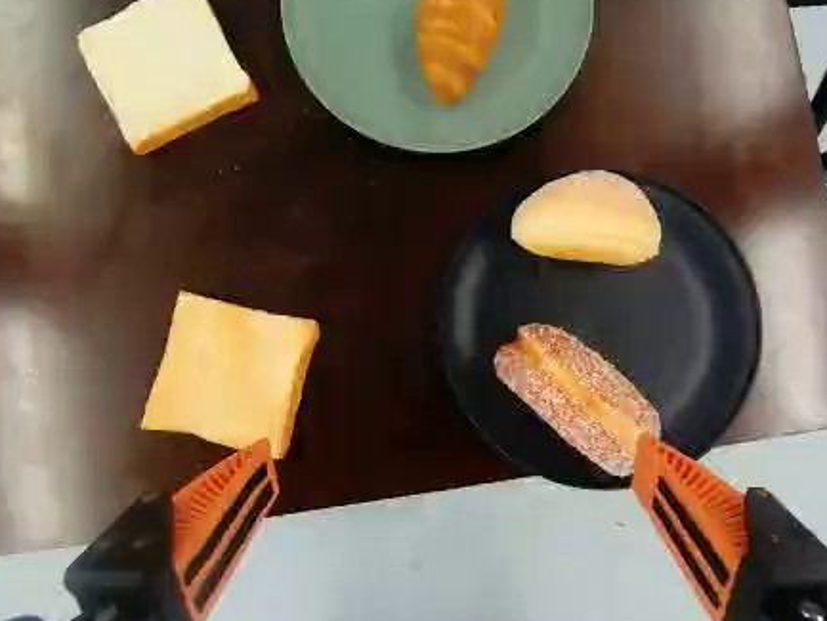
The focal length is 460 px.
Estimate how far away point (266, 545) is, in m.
1.075
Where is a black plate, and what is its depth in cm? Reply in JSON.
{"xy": [474, 339], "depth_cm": 37.4}
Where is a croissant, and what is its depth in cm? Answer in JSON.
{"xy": [463, 18], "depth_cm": 34.4}
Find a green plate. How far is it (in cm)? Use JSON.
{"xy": [325, 60], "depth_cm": 37.8}
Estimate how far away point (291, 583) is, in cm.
107.5
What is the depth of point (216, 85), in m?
0.366
